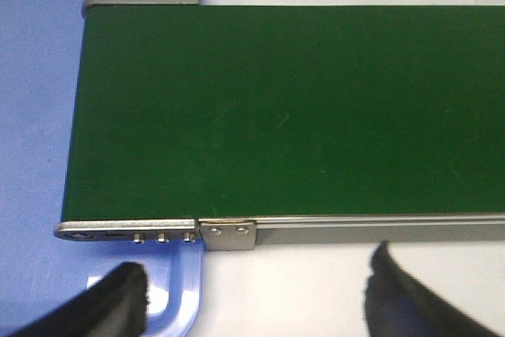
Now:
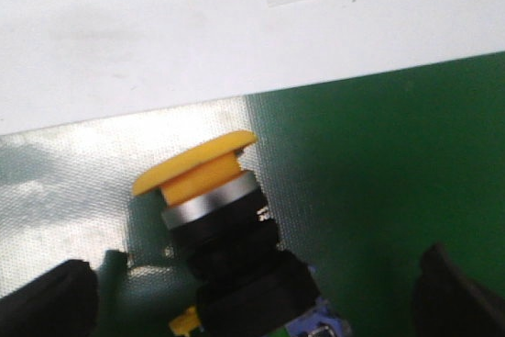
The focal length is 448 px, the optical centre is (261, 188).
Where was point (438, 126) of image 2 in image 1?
out of view
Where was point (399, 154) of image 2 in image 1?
out of view
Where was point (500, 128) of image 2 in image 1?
out of view
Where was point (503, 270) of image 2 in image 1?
out of view
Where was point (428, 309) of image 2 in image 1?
on the gripper
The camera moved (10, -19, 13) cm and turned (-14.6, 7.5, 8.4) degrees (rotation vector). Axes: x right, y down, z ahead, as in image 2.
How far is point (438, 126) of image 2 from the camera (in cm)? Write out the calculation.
Match in image 1: out of view, so can't triangulate
Depth by eye ~ 16.3 cm
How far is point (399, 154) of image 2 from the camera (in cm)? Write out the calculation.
Match in image 1: out of view, so can't triangulate
Depth by eye ~ 16.0 cm
